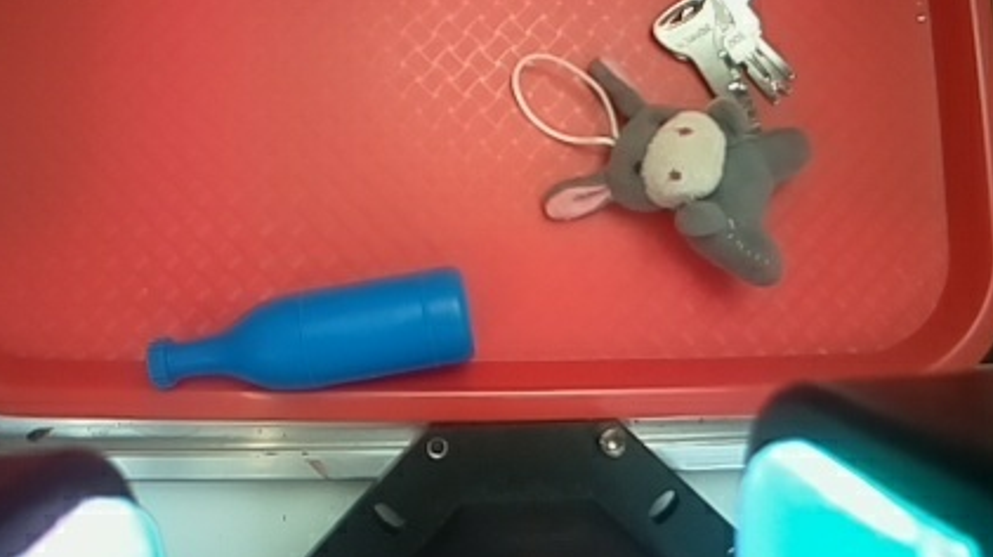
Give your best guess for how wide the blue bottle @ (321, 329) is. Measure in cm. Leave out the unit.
3.2
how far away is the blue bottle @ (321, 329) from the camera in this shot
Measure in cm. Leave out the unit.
25.1
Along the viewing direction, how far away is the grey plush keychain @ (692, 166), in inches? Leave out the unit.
10.2
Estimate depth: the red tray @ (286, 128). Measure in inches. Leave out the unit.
11.1
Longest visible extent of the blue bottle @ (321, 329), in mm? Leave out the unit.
110
